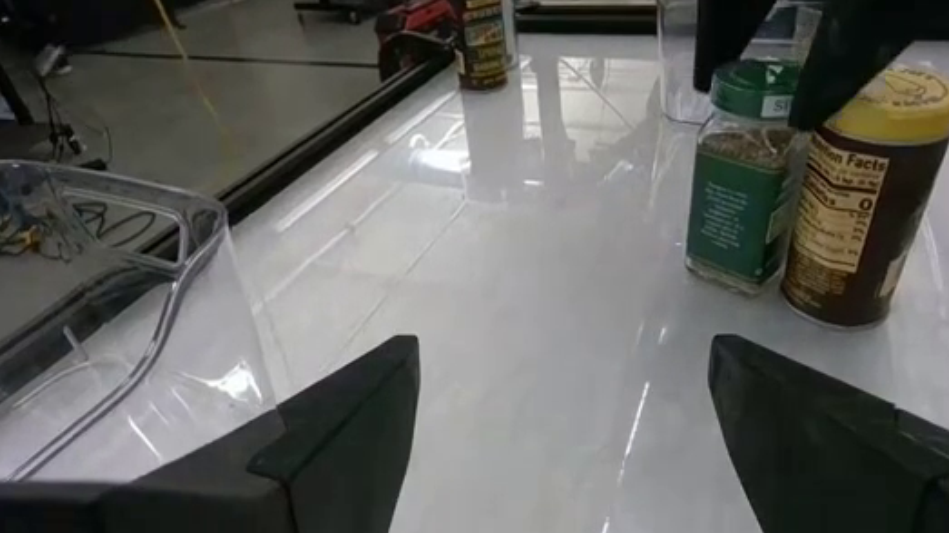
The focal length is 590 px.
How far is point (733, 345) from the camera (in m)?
0.099
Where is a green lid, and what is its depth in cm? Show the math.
Location: (753, 91)
Edge pixels: (712, 89), (793, 89)
Apparent span = 793 - 712 = 81 px
Real span ≈ 3.3 cm
Depth = focal length × real span / apparent span = 590 × 3.3 / 81 = 24.0 cm
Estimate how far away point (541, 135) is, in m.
0.481
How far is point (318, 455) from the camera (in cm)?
6.5
